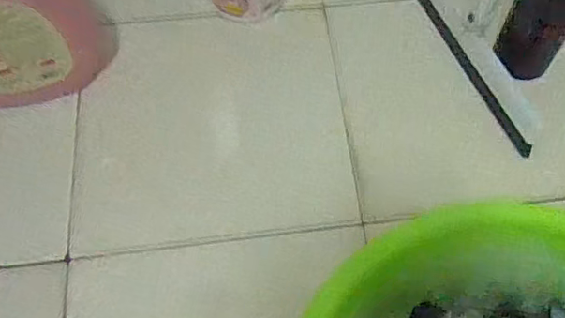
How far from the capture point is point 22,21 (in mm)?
563

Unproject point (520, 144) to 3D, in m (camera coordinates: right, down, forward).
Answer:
(0.271, -0.016, 0.620)

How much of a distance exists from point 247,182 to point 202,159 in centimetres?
5.9

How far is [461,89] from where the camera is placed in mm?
661

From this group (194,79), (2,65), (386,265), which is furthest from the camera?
(194,79)

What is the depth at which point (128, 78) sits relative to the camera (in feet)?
2.20

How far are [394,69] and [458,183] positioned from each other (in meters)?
0.17

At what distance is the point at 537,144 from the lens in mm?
622

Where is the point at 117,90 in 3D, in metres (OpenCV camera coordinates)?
(-0.183, -0.077, 0.667)

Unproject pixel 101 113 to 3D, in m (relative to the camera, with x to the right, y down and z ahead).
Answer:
(-0.198, -0.050, 0.658)

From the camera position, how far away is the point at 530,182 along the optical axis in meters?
0.60

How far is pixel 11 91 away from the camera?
2.094 ft

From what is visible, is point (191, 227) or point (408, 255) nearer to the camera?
point (408, 255)

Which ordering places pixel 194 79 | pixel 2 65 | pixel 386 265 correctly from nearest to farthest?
pixel 386 265 < pixel 2 65 < pixel 194 79

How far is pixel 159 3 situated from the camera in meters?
0.74

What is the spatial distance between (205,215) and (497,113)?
35.1 centimetres

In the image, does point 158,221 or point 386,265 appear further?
point 158,221

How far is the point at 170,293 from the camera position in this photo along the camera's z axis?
0.57 meters

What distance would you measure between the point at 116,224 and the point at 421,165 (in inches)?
13.05

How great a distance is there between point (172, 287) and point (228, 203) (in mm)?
112

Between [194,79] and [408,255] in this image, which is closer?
[408,255]

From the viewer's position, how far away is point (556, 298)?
456mm

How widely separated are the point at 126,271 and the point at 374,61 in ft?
1.21
